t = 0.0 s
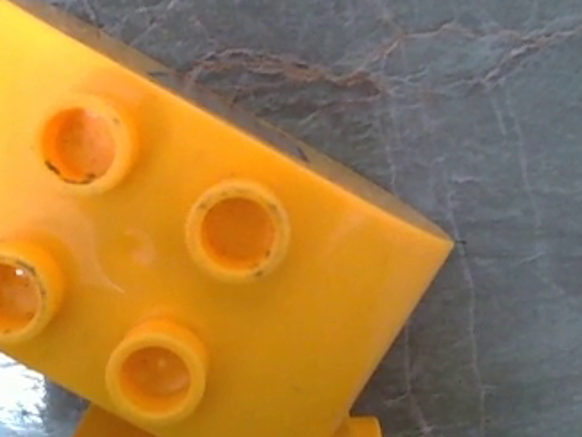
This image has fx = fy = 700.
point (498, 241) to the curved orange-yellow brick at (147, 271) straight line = 2 in
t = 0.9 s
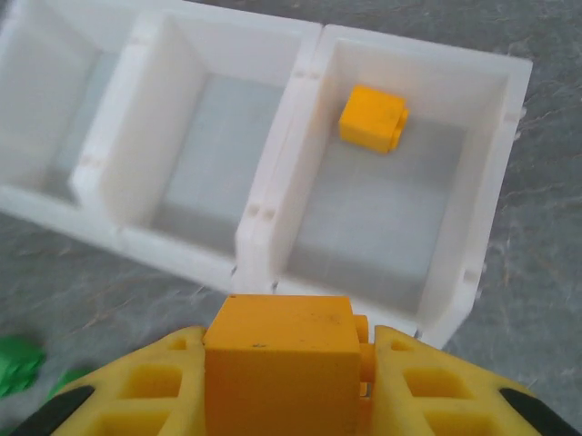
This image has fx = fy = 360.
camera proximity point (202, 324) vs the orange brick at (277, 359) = the orange brick at (277, 359)
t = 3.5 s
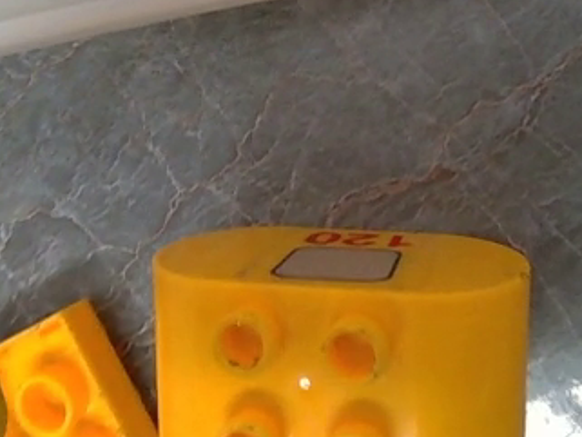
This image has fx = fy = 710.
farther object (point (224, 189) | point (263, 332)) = point (224, 189)
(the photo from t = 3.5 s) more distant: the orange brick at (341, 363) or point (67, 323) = point (67, 323)
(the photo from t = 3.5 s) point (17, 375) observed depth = 6 in
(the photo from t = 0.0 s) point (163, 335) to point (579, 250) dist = 3 in
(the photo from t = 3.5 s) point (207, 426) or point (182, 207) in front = point (207, 426)
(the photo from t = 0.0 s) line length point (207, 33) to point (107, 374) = 2 in
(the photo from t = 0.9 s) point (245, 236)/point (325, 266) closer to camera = point (245, 236)
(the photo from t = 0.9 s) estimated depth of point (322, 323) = 3 in
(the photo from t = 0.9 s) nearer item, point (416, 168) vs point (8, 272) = point (416, 168)
